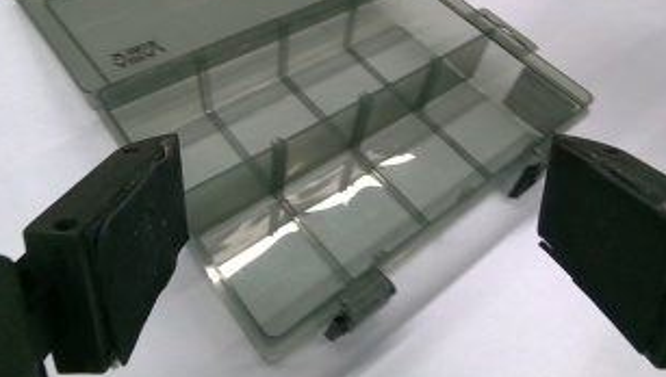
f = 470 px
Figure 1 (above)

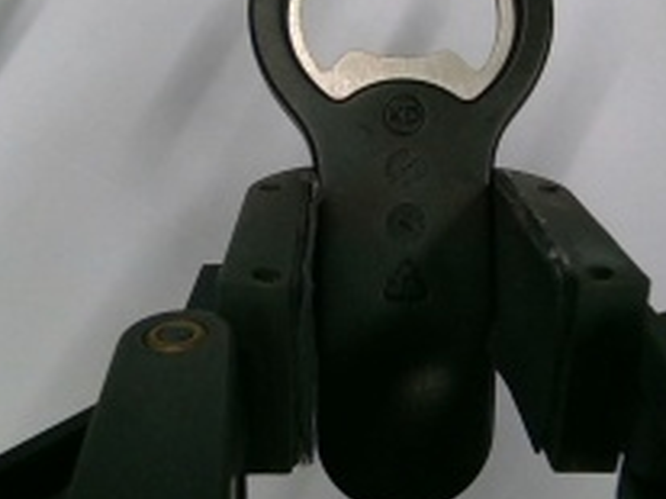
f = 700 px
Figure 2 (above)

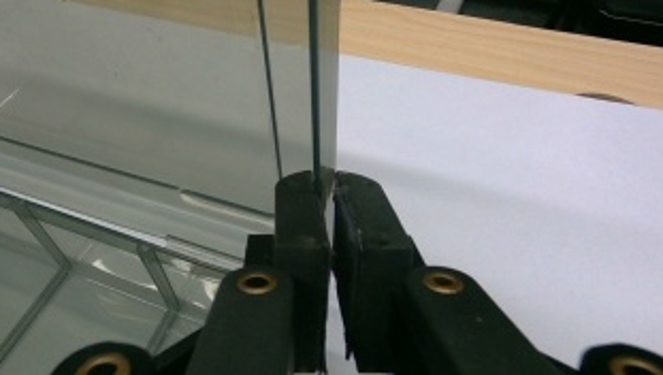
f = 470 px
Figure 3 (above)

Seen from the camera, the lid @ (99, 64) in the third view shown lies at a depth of 93 millimeters.
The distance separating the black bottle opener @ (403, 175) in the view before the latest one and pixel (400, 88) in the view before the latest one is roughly 12 millimeters.
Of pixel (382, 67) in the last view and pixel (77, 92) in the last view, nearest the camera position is pixel (77, 92) in the last view.
